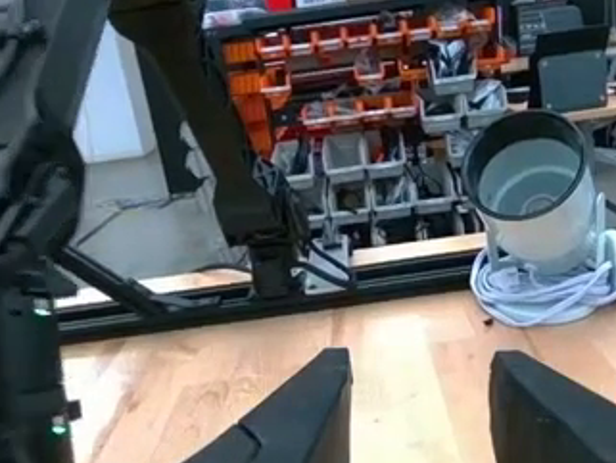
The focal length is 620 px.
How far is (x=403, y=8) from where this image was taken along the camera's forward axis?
7.219 feet

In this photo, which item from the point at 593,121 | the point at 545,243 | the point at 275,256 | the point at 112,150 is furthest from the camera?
the point at 112,150

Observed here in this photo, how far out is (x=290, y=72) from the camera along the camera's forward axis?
237.7 centimetres

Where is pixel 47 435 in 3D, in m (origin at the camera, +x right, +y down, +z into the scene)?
(-0.124, 0.097, 0.301)

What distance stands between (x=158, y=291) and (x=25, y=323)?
51.0 cm

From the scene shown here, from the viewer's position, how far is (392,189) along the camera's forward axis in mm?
2328

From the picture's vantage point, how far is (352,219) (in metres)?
2.321

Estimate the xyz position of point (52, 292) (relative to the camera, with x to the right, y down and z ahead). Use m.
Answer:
(-0.131, 0.032, 0.331)

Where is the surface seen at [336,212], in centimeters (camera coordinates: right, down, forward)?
(11.4, -6.9, 234.4)

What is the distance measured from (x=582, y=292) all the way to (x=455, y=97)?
5.781 feet

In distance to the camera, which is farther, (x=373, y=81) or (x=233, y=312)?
(x=373, y=81)

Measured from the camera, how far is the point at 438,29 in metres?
2.174

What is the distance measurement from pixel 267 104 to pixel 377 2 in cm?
55.9

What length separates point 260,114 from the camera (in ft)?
8.103

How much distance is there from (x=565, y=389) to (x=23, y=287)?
28.5 centimetres

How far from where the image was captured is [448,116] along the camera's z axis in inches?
86.67

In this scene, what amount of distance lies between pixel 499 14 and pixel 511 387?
8.025 feet

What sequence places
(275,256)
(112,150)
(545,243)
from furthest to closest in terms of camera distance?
(112,150), (275,256), (545,243)

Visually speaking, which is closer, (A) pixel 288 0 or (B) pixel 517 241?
(B) pixel 517 241

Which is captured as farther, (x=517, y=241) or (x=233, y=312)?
(x=233, y=312)

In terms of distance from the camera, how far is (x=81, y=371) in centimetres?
65.6

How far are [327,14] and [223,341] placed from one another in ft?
5.983

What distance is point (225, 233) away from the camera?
675 mm
